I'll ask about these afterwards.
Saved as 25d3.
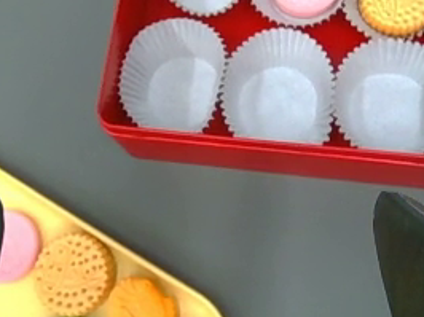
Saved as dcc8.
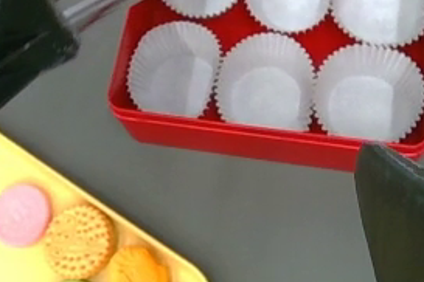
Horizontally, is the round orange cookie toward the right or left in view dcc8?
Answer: Left
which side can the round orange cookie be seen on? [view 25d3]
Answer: Left
